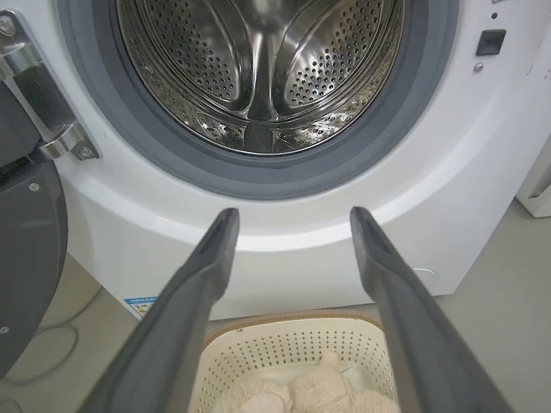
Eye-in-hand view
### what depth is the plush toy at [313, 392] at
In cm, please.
Depth: 36.8 centimeters.

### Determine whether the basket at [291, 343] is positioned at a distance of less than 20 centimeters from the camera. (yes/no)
No.

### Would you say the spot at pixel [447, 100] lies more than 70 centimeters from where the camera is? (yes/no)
No.

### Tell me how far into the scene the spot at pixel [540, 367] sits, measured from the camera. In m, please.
Close to 0.432 meters.

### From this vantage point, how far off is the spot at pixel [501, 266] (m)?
Approximately 0.576 meters.

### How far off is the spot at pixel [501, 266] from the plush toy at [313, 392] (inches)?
Close to 20.1 inches.

